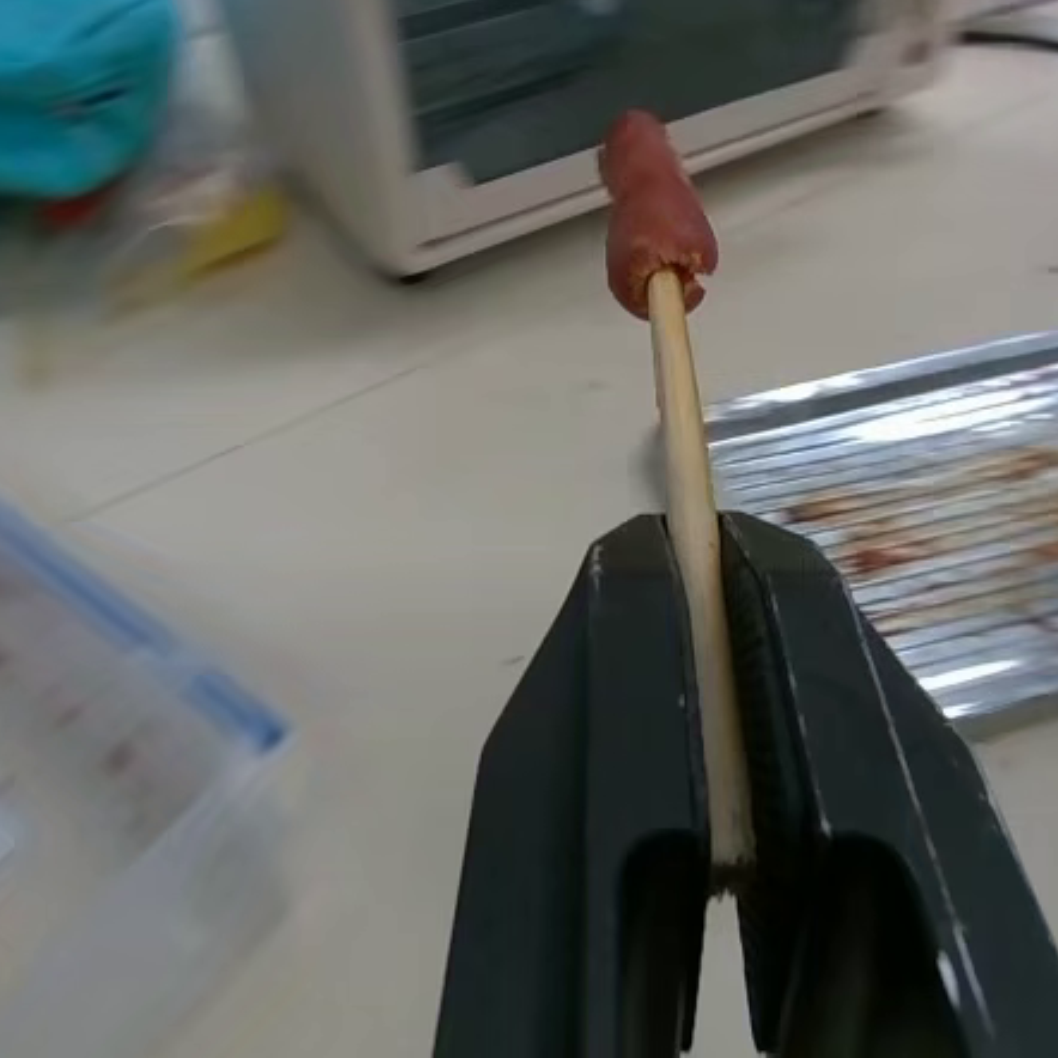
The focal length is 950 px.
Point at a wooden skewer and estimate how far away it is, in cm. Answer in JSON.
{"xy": [688, 477], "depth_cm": 10.0}
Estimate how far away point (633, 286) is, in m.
0.134
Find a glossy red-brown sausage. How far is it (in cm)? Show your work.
Pixel: (661, 230)
Edge pixels: (610, 216), (703, 209)
Size in pixels = √((703 − 610)² + (216 − 209)²) = 93 px
Physical size ≈ 1.4 cm
Distance = focal length × physical size ÷ size in pixels = 950 × 1.4 ÷ 93 = 14.3 cm
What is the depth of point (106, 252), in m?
0.443
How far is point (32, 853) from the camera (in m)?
0.236
